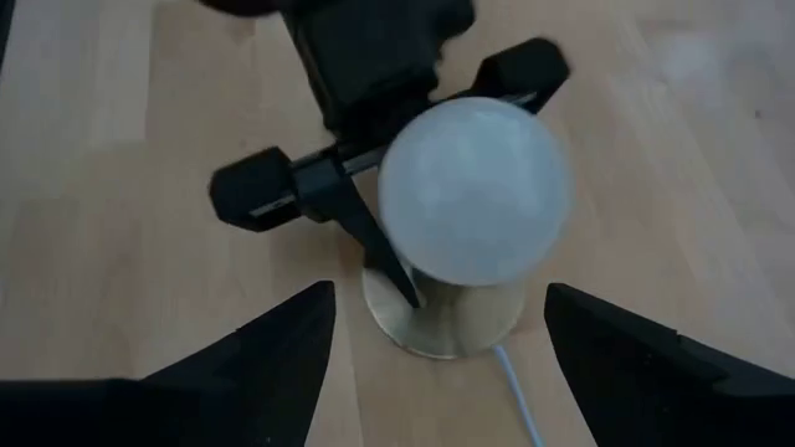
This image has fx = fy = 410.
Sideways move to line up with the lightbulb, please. right by 1.2 cm
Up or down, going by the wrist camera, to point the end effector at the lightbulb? up
